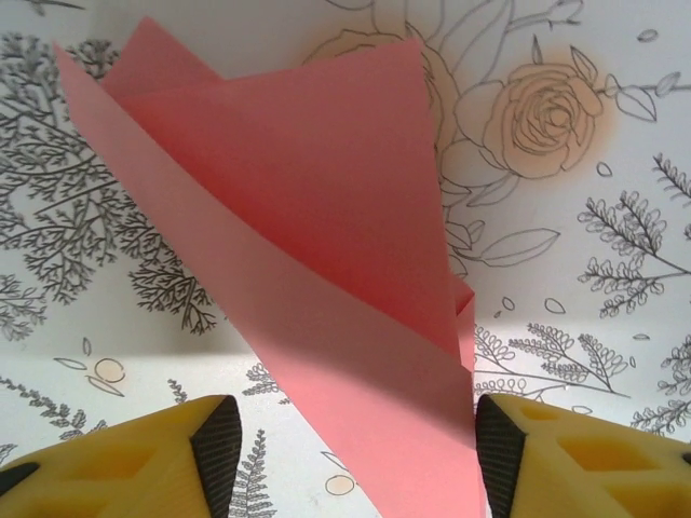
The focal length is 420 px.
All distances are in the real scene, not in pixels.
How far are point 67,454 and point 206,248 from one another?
1.86 inches

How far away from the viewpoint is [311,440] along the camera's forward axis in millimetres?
121

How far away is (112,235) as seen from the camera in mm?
99

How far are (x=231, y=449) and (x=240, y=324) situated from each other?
0.095ft

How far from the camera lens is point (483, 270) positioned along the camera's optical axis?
0.355 feet

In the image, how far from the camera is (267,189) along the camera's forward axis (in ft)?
0.312

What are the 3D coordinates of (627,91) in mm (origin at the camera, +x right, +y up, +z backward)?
(65, 39, -97)

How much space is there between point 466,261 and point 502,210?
0.050 feet

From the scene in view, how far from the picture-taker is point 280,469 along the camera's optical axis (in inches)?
4.85

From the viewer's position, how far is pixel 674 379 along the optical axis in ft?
0.405

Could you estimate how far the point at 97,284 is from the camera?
10.2 centimetres

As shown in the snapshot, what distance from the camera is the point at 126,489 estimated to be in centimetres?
5.8

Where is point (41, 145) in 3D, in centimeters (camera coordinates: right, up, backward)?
(-6.8, 2.5, -9.2)

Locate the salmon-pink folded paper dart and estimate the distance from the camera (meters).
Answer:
(325, 239), 0.098 meters

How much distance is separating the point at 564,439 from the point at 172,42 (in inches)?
4.18
